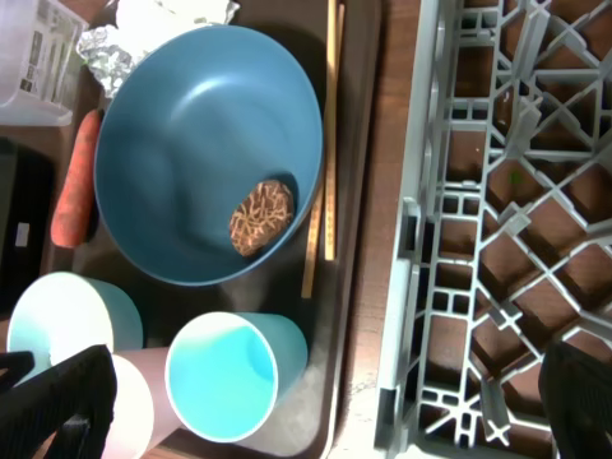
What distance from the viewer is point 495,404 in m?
0.23

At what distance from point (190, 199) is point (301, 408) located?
0.20 m

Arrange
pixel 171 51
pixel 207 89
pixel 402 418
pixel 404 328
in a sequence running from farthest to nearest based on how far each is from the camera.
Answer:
1. pixel 207 89
2. pixel 171 51
3. pixel 402 418
4. pixel 404 328

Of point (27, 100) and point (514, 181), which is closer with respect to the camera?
point (514, 181)

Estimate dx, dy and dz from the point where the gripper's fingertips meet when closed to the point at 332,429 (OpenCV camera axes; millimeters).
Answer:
(14, 112, 208)

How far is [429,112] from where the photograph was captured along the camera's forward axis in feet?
0.70

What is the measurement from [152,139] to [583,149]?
0.34 m

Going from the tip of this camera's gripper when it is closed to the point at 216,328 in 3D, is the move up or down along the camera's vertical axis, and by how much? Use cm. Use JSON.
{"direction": "down", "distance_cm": 3.1}

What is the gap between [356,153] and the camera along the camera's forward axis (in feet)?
1.05

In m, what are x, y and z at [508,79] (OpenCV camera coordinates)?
(0.140, -0.104, 0.276)

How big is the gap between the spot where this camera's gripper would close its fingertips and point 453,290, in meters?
0.20

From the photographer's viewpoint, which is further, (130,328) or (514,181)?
(130,328)

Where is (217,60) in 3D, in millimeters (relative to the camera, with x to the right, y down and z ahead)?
(-73, -140, 345)

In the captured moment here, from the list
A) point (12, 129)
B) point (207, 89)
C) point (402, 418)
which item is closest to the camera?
point (402, 418)

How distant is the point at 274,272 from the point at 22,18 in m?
0.31

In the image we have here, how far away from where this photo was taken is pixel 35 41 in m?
0.38

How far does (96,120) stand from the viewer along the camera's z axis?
1.352ft

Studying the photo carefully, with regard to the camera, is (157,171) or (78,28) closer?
(157,171)

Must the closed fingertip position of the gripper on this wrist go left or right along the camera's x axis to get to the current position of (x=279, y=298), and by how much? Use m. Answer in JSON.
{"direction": "left", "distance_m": 0.026}

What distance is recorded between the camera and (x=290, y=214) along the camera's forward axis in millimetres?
318

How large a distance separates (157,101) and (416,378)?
0.31m

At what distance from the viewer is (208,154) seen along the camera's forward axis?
370mm

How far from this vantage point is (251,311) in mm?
342

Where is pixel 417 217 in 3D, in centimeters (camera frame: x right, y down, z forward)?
(6.1, -0.7, 22.4)

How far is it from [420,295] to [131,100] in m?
0.28

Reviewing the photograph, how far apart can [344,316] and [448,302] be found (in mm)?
75

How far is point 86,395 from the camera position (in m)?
0.08
